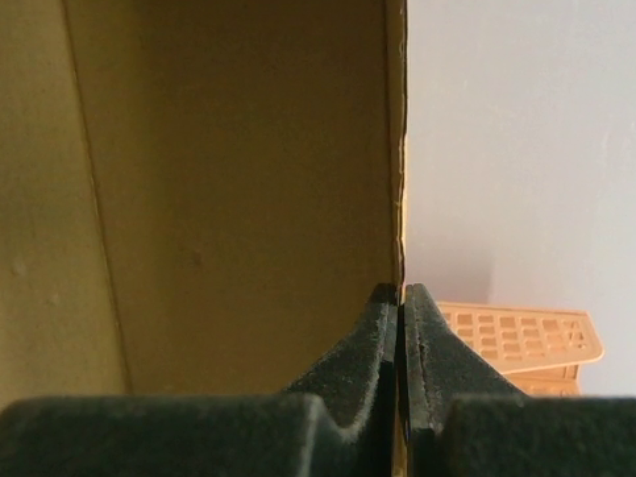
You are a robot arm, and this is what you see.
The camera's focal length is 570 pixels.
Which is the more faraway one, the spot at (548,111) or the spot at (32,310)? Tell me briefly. The spot at (548,111) is the farther one.
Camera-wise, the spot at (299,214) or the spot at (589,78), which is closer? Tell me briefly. That's the spot at (299,214).
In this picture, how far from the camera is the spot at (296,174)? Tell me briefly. The spot at (296,174) sits about 17.5 cm away.
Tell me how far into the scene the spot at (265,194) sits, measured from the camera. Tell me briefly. The spot at (265,194) sits about 17.8 cm away.
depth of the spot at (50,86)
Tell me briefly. It's 16.8 cm away.
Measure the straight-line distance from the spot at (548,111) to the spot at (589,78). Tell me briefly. roughly 5.0 cm
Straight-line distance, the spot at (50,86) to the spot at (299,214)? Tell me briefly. 7.6 cm or so.
